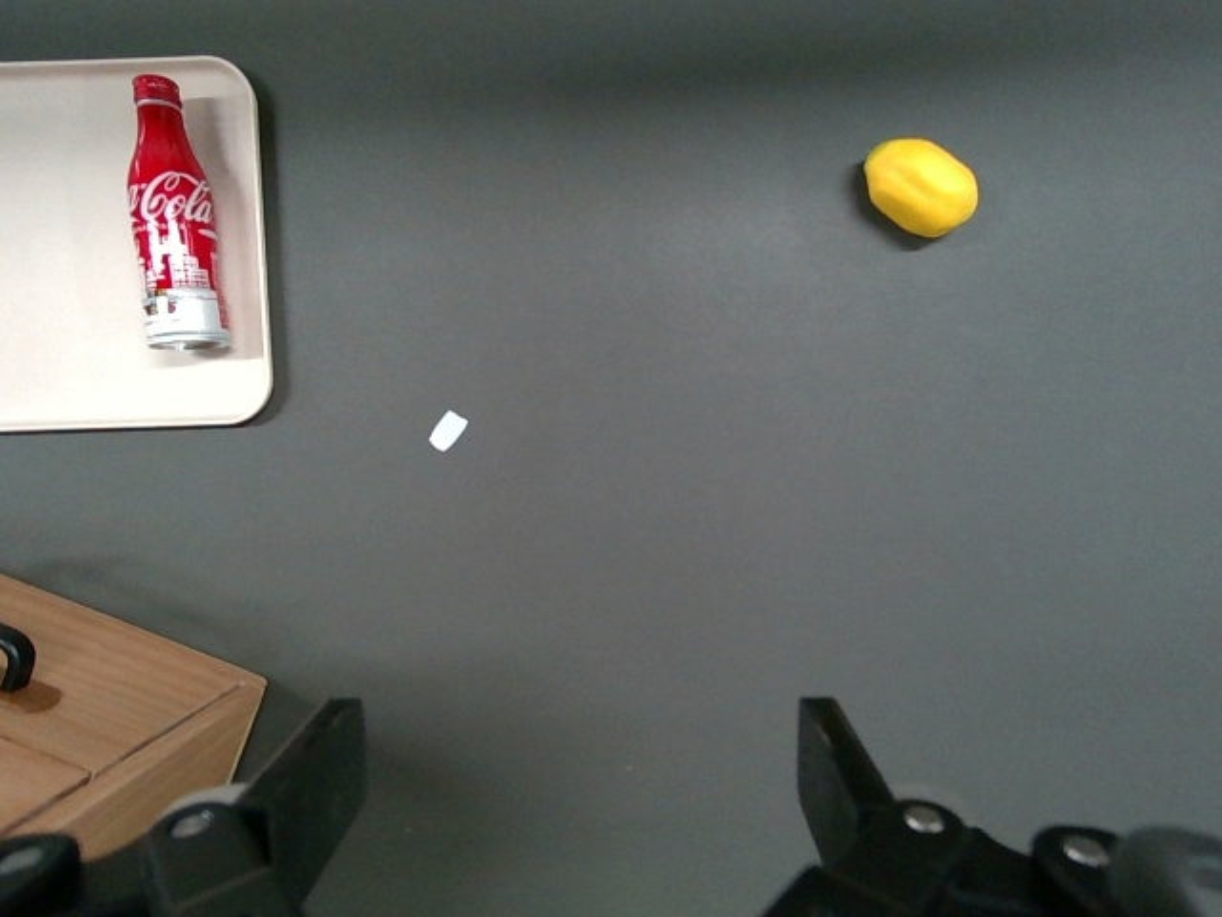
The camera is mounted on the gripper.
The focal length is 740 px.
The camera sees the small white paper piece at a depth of 55.1 centimeters.
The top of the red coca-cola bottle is 4.7 centimeters above the table.
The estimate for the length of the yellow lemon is 8.1 centimeters.
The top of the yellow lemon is 5.0 centimeters above the table.
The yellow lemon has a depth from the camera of 49.4 centimeters.
